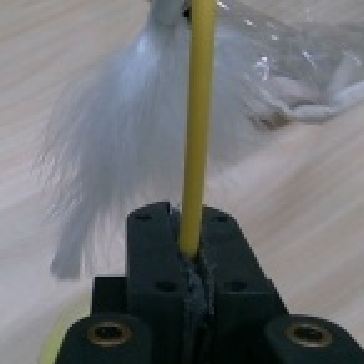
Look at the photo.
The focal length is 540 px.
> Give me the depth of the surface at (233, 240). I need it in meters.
Approx. 0.109 meters.
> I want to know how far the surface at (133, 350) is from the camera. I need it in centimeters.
Approx. 7.0 centimeters.
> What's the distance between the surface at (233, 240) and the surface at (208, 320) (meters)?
Approx. 0.024 meters.
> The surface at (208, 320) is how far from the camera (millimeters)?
Approx. 89 millimeters.
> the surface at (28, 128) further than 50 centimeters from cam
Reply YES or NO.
NO.
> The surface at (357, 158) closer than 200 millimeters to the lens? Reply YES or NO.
NO.
